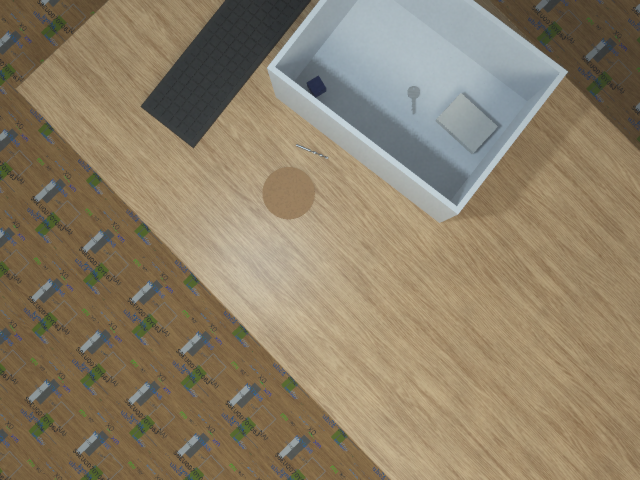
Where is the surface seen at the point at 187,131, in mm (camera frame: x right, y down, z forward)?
(-255, -209, 1521)

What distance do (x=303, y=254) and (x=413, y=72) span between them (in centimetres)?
41.2

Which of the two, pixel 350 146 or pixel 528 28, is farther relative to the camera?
pixel 528 28

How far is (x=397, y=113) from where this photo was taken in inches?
60.18

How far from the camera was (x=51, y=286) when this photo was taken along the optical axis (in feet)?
8.062

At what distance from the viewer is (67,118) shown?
1539mm

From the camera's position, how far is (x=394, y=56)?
1.533 metres

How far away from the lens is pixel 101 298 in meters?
2.454

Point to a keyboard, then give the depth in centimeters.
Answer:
(219, 64), 152.3 centimeters

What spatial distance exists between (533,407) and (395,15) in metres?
0.800

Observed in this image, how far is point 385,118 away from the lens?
1.528 meters

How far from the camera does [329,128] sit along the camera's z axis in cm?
142.6

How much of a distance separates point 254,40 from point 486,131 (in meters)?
0.479

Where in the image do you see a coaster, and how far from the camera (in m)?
(288, 193), 1.524 m

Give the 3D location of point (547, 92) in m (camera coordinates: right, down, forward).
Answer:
(0.377, -0.244, 1.308)

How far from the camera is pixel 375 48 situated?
5.034 feet

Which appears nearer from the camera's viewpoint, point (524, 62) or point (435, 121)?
point (524, 62)

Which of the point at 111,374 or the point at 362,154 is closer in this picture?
the point at 362,154

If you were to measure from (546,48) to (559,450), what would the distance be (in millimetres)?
1414
